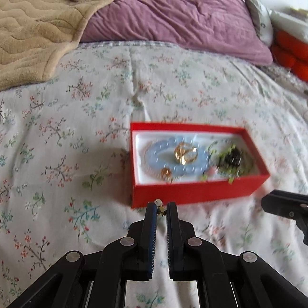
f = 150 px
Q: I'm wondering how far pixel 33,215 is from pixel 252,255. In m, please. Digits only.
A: 0.235
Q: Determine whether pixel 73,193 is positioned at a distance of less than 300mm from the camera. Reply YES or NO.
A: YES
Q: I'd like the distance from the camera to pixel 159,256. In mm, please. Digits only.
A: 170
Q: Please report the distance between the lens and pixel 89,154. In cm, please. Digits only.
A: 23.9
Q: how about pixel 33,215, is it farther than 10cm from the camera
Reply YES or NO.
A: YES
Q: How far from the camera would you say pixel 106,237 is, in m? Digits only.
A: 0.171
